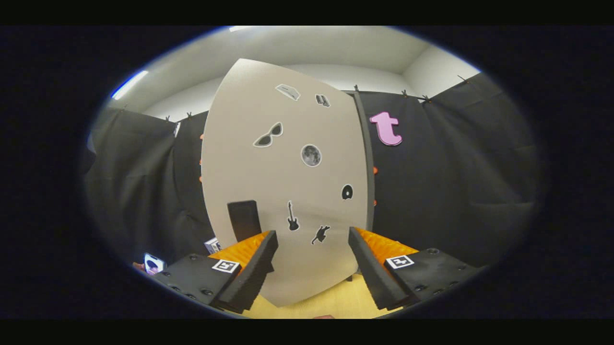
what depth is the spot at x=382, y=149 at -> 88 cm
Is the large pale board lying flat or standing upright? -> Standing upright
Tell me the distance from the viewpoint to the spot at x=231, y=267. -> 7 cm
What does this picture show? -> A fisheye view past two black and orange gripper jaws shows a pale upright board with dark stickers such as sunglasses and a guitar, with black curtains and a pink letter t behind it.
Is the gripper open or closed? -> The gripper is open, with a wide gap between its two jaws.
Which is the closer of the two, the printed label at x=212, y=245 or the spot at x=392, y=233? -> the printed label at x=212, y=245
